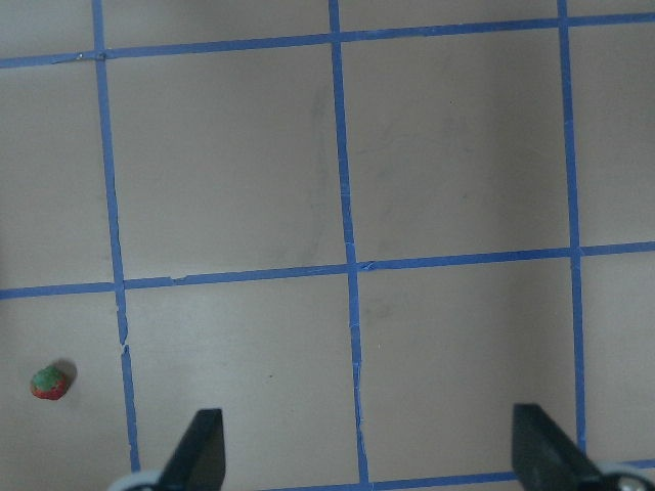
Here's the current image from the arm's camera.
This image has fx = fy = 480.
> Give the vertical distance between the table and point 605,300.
0.0 in
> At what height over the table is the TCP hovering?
13.3 in
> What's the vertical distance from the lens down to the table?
19.5 in
